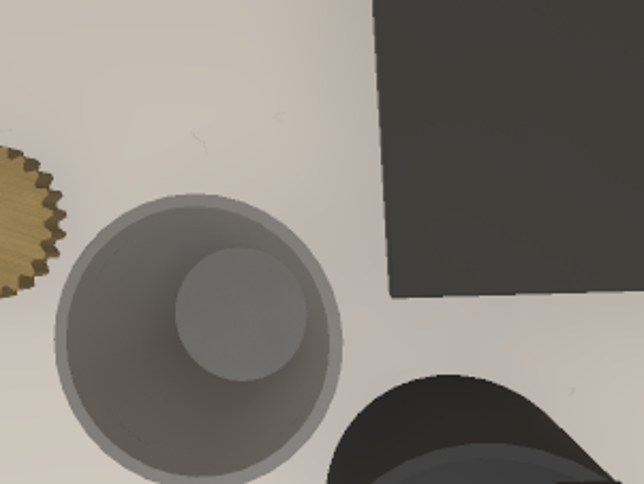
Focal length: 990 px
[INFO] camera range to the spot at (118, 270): 255 mm
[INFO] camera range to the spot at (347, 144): 318 mm
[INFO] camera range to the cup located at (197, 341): 316 mm
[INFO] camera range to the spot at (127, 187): 321 mm
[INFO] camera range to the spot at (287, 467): 319 mm
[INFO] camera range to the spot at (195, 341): 316 mm
